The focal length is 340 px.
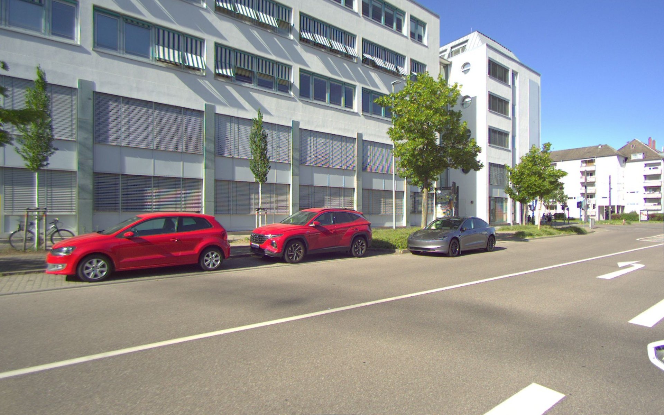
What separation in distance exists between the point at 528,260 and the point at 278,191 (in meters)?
14.5

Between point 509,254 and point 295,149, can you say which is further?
point 295,149

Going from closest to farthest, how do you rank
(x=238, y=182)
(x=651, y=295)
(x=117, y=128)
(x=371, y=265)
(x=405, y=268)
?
(x=651, y=295)
(x=405, y=268)
(x=371, y=265)
(x=117, y=128)
(x=238, y=182)

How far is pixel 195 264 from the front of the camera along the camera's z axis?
946 centimetres

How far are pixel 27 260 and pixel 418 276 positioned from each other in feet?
33.0

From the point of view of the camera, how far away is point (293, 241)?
34.2 feet

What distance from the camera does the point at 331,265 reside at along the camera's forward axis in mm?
9797

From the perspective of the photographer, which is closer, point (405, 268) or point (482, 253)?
point (405, 268)

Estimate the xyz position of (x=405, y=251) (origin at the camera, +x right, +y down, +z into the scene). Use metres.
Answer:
(2.87, 1.61, 13.70)

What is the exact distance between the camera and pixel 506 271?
8.53m

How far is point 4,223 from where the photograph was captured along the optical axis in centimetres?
1378

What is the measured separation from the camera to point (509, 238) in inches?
828

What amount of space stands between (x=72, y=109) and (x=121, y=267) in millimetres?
11297

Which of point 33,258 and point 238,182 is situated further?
point 238,182

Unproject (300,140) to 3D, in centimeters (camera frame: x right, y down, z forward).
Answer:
(-221, -436, 2211)

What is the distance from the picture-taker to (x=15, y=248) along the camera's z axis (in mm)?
11215

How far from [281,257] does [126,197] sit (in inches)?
414

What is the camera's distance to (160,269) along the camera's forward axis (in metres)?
8.58

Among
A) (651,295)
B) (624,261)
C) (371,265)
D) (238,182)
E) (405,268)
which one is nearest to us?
(651,295)

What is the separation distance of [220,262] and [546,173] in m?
25.0

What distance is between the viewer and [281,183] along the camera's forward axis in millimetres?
21428

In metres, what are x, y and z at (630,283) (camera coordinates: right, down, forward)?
(6.50, 1.56, 7.47)

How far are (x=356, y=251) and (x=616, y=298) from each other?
7.32m
